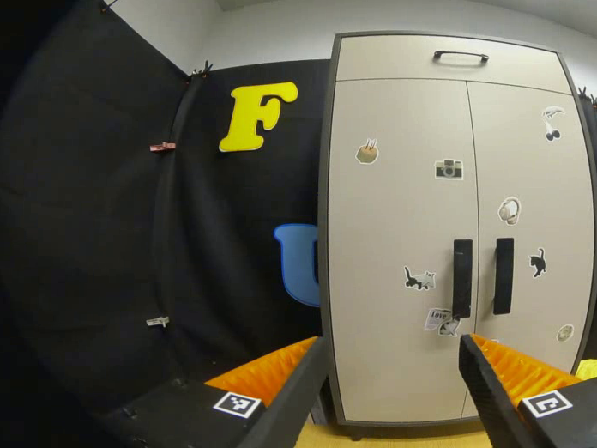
What's the distance from my viewpoint to the sticker located at (438,320), in centimeters? No need to be exact. Digits only. -> 41
What distance separates the closed shoe cabinet located at (403,225) from the camera, in centimeters? No need to be exact. Digits only. -> 43
distance camera pixel (581,56)
Measure in centimeters. No need to be exact. Digits only. -> 53
Which of pixel (327,189) and the tall beige shoe cabinet located at (459,225) is at the front, depth-wise? -> tall beige shoe cabinet located at (459,225)
Find the distance between pixel (340,161) and the camera. Measure in centimeters. No need to be exact. Digits only. -> 47
depth check: pixel (515,158) beyond pixel (382,38)? Yes or no? -> No.
